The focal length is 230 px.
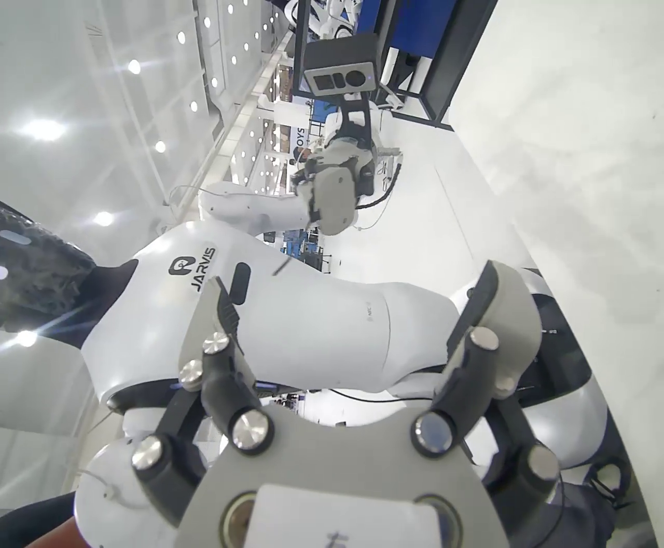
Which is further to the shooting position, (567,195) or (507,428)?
(567,195)

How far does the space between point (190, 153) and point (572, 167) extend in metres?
5.230

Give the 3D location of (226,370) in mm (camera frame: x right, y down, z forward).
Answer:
(-38, 35, 71)

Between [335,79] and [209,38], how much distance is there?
5.568 m

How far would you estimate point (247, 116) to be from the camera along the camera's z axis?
14.884ft

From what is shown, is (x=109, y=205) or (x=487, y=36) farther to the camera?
(x=109, y=205)

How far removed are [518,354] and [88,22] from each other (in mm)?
4341

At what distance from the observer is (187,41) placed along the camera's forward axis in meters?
3.629

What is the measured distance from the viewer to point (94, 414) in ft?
8.564

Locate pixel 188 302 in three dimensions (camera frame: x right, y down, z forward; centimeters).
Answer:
(-22.2, 6.3, 31.4)

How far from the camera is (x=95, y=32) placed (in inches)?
95.24

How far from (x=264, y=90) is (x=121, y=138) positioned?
9.528ft

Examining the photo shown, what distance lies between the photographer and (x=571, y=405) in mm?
535

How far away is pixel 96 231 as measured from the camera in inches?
108.32

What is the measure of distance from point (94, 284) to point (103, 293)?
26 mm

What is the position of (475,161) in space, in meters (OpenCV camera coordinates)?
(0.234, -0.179, 0.435)

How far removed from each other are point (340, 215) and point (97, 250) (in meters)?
3.999

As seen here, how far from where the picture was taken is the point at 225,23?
400.5cm

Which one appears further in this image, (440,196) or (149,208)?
(149,208)

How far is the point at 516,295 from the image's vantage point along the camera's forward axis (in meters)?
0.082

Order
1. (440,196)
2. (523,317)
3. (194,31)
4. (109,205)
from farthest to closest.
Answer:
(194,31) → (109,205) → (440,196) → (523,317)

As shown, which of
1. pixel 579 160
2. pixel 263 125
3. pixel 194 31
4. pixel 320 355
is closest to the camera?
pixel 579 160

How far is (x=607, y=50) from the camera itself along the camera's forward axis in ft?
0.861
